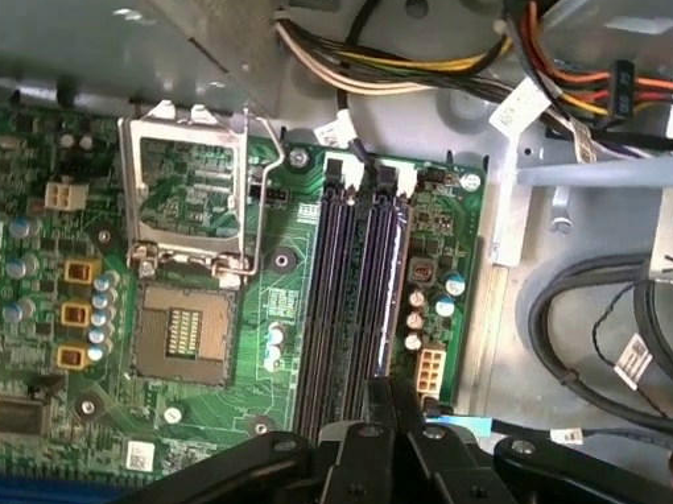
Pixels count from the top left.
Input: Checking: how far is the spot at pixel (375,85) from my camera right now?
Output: Looking through the camera, the spot at pixel (375,85) is about 211 mm away.
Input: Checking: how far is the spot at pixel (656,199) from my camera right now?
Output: Looking through the camera, the spot at pixel (656,199) is about 226 mm away.
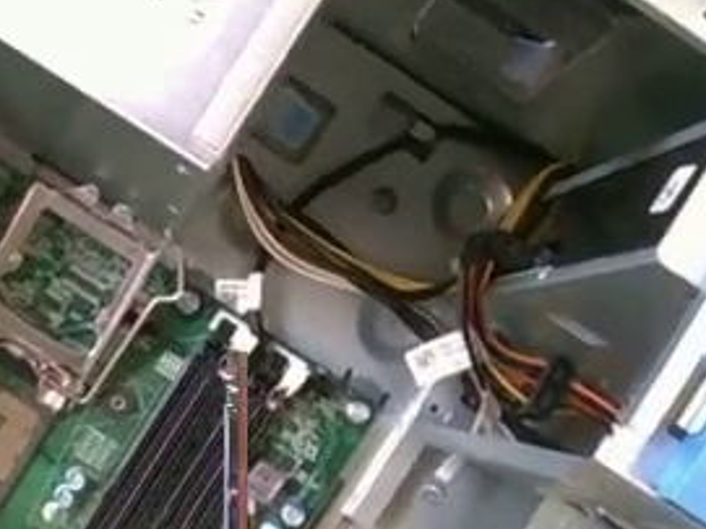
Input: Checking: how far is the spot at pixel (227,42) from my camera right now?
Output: Looking through the camera, the spot at pixel (227,42) is about 227 mm away.
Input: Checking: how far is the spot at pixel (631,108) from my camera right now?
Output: Looking through the camera, the spot at pixel (631,108) is about 297 mm away.
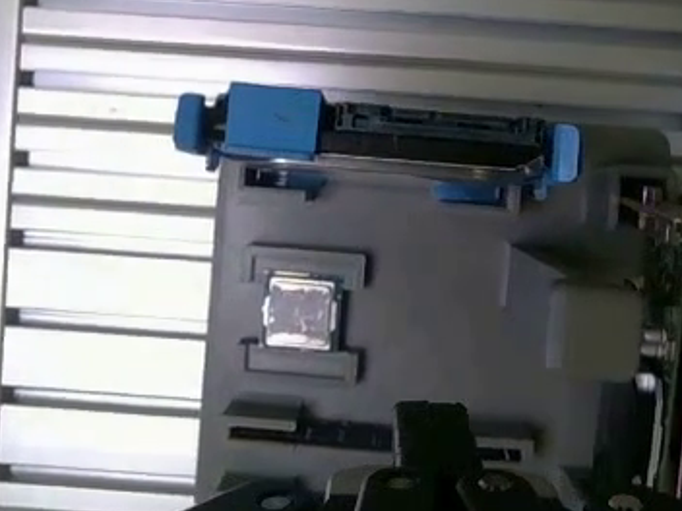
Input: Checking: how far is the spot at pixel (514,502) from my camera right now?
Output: Looking through the camera, the spot at pixel (514,502) is about 110 mm away.
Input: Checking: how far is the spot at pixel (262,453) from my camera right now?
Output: Looking through the camera, the spot at pixel (262,453) is about 377 mm away.
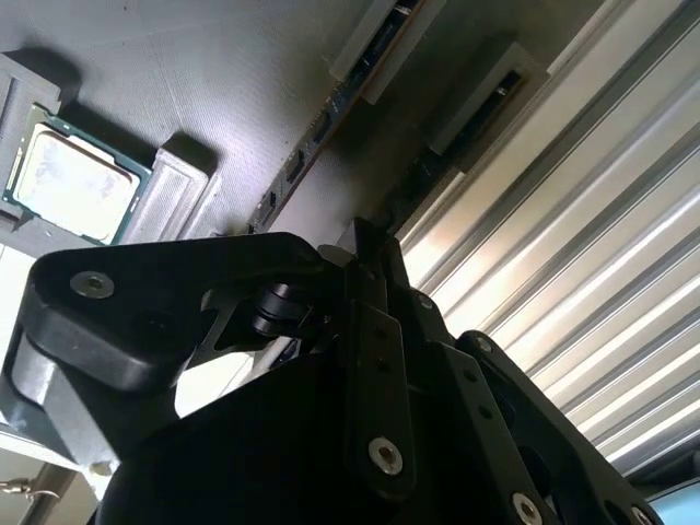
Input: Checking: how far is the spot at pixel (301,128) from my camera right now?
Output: Looking through the camera, the spot at pixel (301,128) is about 143 mm away.
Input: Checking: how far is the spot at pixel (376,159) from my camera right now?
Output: Looking through the camera, the spot at pixel (376,159) is about 150 mm away.
